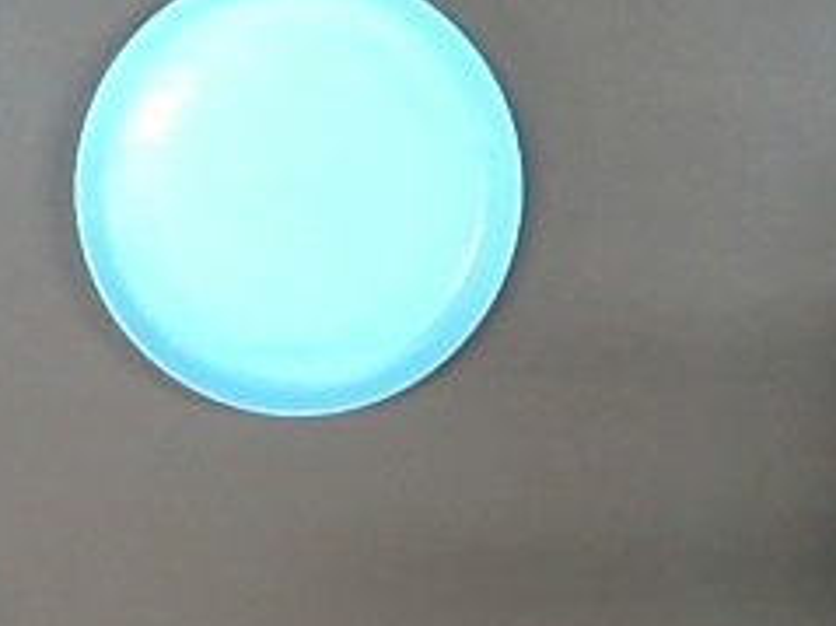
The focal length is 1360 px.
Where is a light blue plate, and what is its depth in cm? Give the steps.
Position in the image: (299, 155)
Edge pixels: (78, 188), (519, 188)
Size in the image = 519 − 78 = 441 px
True size ≈ 18.4 cm
Distance from the camera = focal length × true size / size in the image = 1360 × 18.4 / 441 = 56.7 cm
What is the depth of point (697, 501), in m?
0.612
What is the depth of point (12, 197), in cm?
58.0
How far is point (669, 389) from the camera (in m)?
0.601
